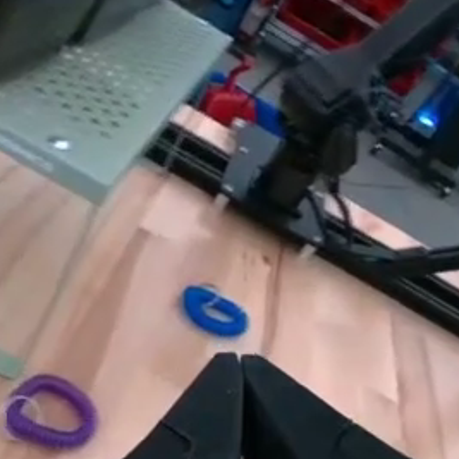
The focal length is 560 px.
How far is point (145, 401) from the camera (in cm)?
36.6
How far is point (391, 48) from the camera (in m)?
0.502
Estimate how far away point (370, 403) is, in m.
0.473
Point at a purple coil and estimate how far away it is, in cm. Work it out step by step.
Location: (31, 430)
Opposite edges: (11, 400), (95, 424)
Apparent size = √((95 − 11)² + (424 − 400)²) = 87 px
True size ≈ 5.1 cm
Distance from the camera = focal length × true size ÷ apparent size = 560 × 5.1 ÷ 87 = 32.8 cm
